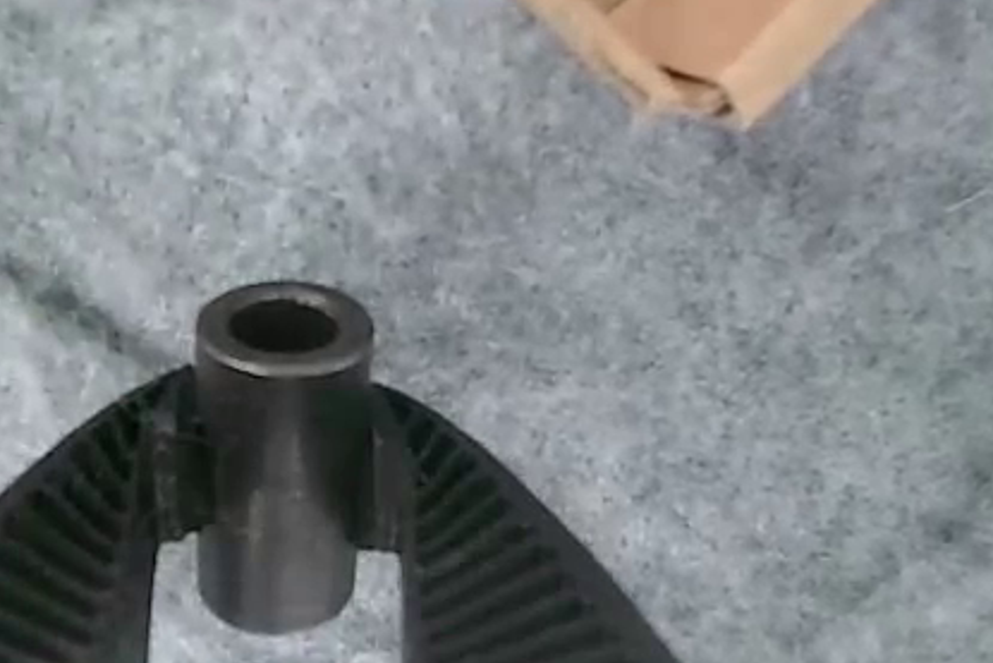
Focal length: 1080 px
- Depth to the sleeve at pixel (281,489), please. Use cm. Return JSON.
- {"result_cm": 11.4}
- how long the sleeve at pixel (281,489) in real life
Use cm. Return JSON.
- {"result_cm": 3.9}
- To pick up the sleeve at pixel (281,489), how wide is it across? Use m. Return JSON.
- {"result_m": 0.027}
